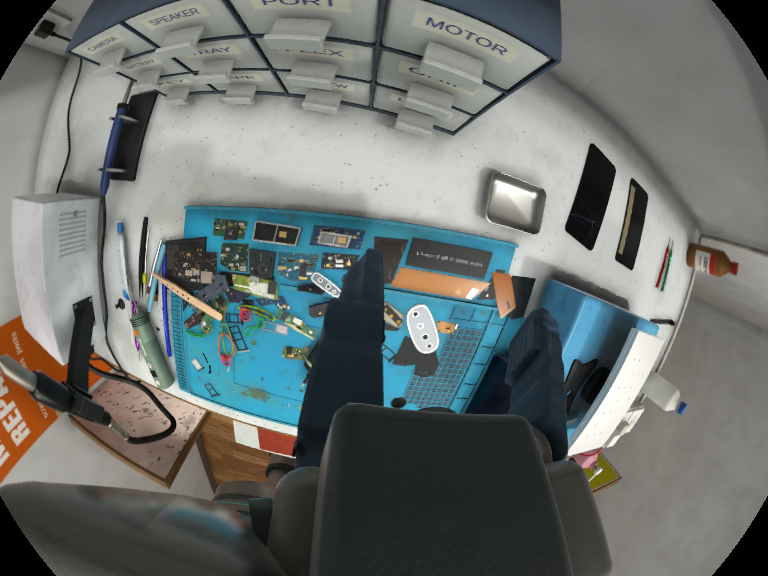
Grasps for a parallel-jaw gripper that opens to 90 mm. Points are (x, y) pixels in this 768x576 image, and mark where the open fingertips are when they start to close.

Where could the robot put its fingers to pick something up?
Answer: [[507, 237], [518, 172]]

